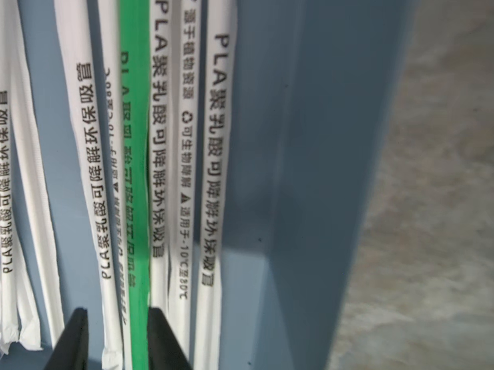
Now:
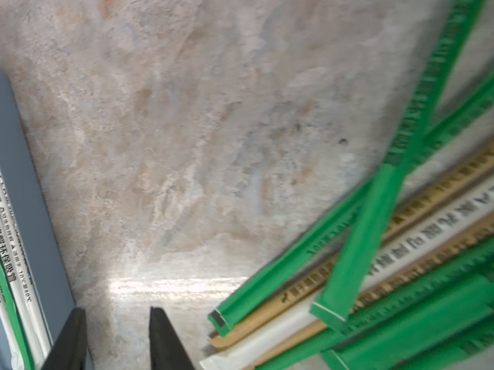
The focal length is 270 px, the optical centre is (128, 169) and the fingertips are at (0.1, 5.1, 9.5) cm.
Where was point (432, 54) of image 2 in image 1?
out of view
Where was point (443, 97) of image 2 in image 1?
out of view
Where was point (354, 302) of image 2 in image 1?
out of view
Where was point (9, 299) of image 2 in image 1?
[142, 284]
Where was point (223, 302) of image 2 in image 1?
out of view
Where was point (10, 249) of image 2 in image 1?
[176, 201]
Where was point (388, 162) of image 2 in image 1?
out of view
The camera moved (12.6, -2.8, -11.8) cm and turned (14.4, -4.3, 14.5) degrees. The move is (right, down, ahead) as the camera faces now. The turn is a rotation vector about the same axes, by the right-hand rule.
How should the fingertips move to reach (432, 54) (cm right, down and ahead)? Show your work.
In image 1: out of view, so can't triangulate
Estimated depth: about 11.7 cm
Right of the camera: about 13.3 cm
Down from the camera: about -4.7 cm
Offset = (right, down, depth) - fingertips = (13.3, -4.7, 11.7) - (0.1, 5.1, 9.5) = (13.2, -9.8, 2.2) cm
Between the fingers? no
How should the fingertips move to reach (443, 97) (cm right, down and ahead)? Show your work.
In image 1: out of view, so can't triangulate
Estimated depth: about 12.3 cm
Right of the camera: about 14.5 cm
Down from the camera: about -3.0 cm
Offset = (right, down, depth) - fingertips = (14.5, -3.0, 12.3) - (0.1, 5.1, 9.5) = (14.4, -8.1, 2.8) cm
Between the fingers? no
